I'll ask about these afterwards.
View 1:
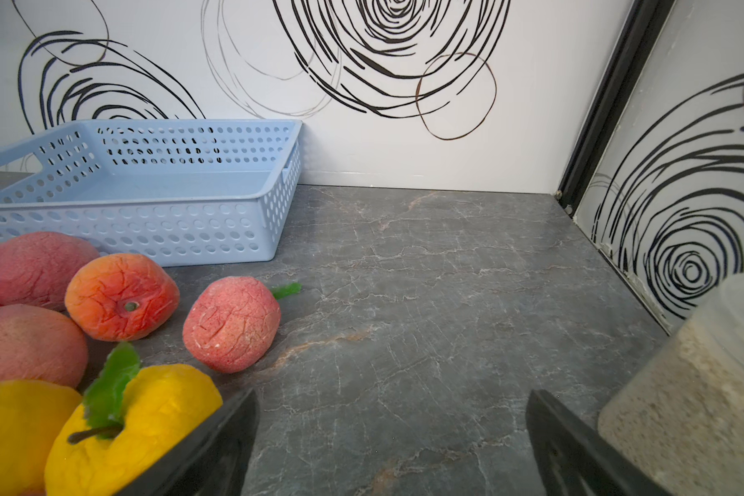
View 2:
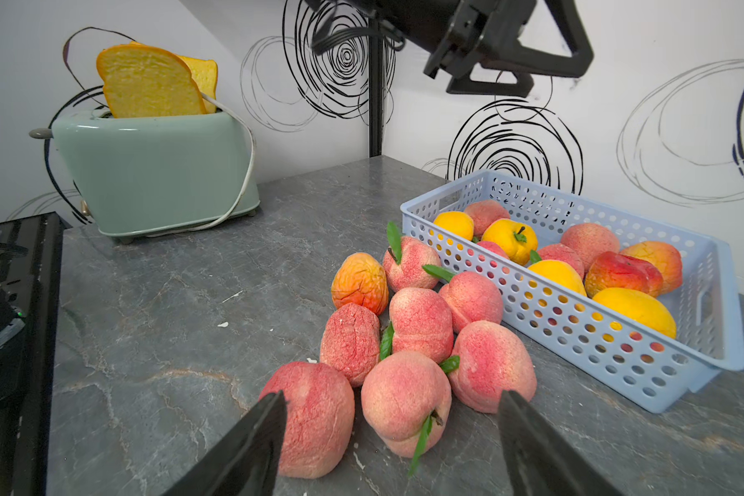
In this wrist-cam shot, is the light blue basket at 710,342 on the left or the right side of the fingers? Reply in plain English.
Going by the photo, right.
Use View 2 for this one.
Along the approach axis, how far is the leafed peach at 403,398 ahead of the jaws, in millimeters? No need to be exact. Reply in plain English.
Approximately 67 millimetres.
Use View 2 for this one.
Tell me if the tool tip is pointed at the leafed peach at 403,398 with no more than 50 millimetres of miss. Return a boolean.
False
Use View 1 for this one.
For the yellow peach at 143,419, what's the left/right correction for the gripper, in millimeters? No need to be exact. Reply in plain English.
Close to 126 millimetres to the left.
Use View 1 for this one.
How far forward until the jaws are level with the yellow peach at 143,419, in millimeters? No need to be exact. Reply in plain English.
25 millimetres in the pointing direction.
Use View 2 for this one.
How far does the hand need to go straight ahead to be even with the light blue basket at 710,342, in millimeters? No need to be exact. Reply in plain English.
Around 123 millimetres to go.
